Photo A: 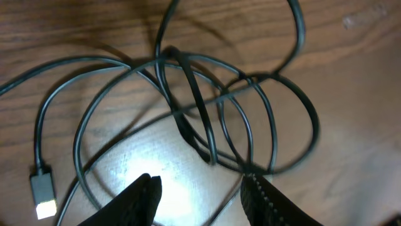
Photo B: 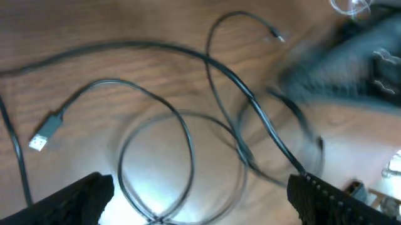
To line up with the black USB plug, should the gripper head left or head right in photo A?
Left.
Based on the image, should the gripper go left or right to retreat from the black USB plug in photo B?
Right.
